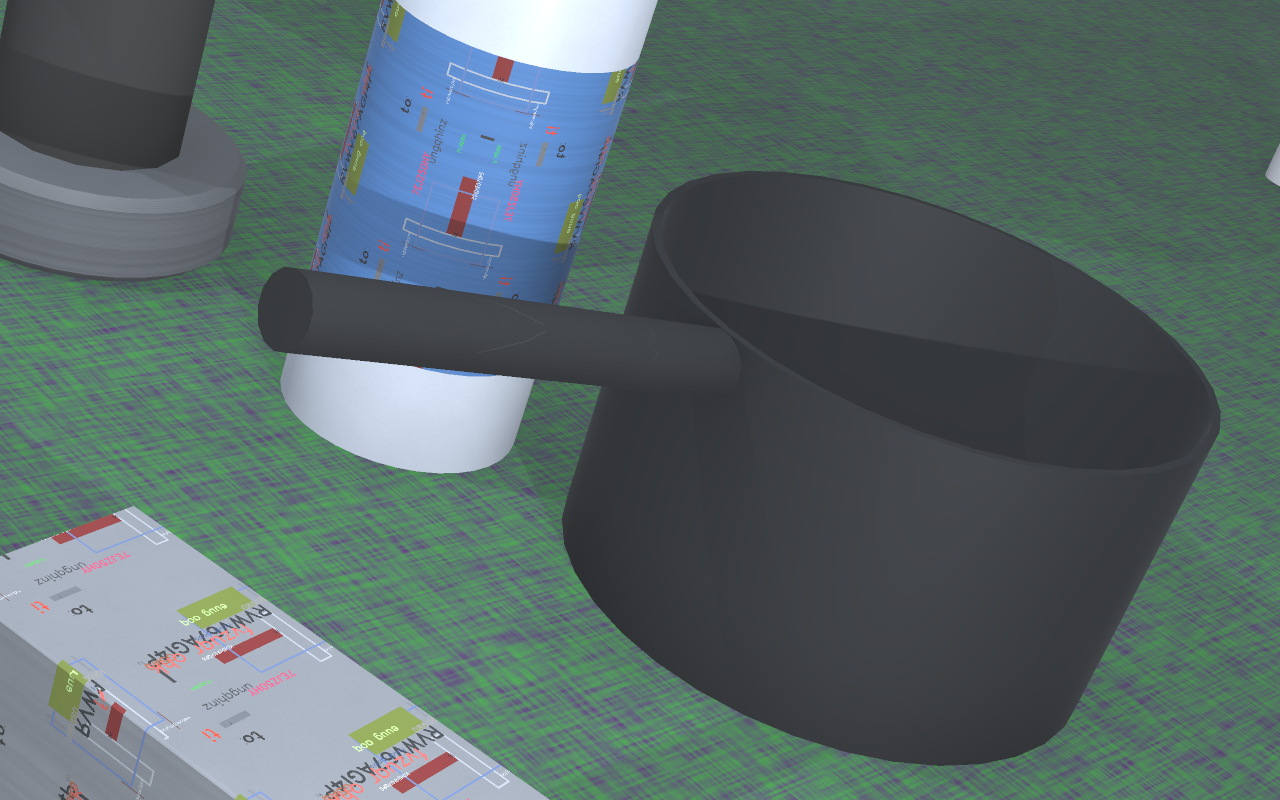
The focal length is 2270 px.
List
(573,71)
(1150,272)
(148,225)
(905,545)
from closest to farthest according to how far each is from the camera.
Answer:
(905,545) → (573,71) → (148,225) → (1150,272)

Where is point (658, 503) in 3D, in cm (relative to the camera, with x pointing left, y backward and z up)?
(-0.6, -72.3, -3.3)

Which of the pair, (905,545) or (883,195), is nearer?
(905,545)

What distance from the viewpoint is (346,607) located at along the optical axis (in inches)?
27.89

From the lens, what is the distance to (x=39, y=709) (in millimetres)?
497

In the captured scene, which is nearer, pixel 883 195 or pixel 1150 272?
pixel 883 195

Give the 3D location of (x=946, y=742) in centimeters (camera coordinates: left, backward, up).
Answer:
(-9.8, -72.7, -11.0)

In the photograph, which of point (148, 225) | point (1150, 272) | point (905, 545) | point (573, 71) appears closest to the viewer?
point (905, 545)

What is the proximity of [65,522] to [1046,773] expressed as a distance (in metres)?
0.326

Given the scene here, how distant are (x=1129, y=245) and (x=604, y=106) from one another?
0.561 meters

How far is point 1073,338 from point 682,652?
0.687ft

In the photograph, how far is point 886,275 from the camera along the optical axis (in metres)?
0.858

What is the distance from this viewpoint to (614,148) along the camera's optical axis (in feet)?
3.694

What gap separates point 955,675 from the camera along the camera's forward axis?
0.712 metres

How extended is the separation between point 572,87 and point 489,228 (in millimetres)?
55

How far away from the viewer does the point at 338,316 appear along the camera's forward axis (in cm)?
57.0

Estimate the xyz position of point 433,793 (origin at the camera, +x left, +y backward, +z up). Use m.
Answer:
(0.045, -0.490, -0.085)

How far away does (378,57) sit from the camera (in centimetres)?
74.9

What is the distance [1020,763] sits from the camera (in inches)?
29.47

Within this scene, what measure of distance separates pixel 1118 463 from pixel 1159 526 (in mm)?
93

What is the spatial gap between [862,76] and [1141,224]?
194mm

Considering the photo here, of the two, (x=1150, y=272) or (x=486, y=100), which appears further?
(x=1150, y=272)

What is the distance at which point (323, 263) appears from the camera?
0.783m
